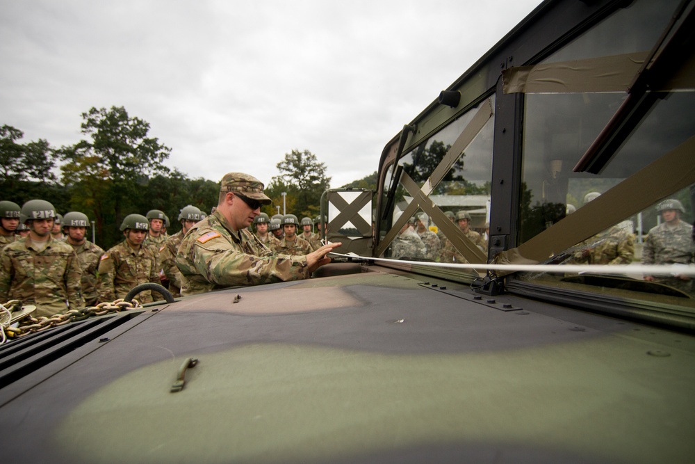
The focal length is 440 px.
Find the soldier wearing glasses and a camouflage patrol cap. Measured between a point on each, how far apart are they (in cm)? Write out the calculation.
Soldier wearing glasses: pixel (237, 245), depth ~ 216.7 cm
Camouflage patrol cap: pixel (244, 186), depth ~ 212.6 cm
Gap across the image ~ 28.8 cm
Depth gap = 216.7 - 212.6 = 4.1 cm
Total distance = sqrt(gap across the image**2 + depth gap**2) = sqrt(28.8**2 + 4.1**2) = 29.1 cm
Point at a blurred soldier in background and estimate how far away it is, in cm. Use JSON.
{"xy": [83, 253], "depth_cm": 398.9}
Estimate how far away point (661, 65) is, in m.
1.08
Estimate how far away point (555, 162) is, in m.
1.33
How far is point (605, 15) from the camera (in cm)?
119.6
